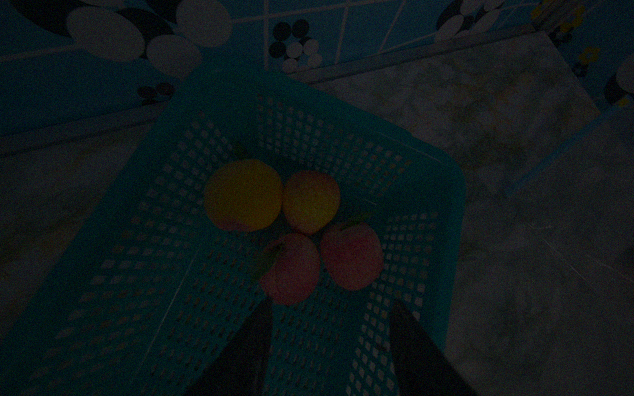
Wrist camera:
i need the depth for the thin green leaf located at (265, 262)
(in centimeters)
That's 20.2 centimeters.
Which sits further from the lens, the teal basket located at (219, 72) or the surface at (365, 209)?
I think the surface at (365, 209).
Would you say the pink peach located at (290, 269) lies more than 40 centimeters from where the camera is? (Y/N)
N
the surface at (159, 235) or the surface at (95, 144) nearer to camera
It's the surface at (159, 235).
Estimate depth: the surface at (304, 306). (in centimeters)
That's 25.5 centimeters.
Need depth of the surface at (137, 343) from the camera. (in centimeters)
Estimated at 21.3 centimeters.
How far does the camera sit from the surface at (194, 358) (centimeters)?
Its depth is about 22.4 centimeters.
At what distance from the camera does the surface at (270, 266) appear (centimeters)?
I'd say 19.5 centimeters.
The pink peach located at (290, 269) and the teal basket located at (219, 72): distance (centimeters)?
About 18.1 centimeters, straight-line.
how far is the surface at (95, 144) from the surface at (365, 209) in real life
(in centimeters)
roughly 33.2 centimeters
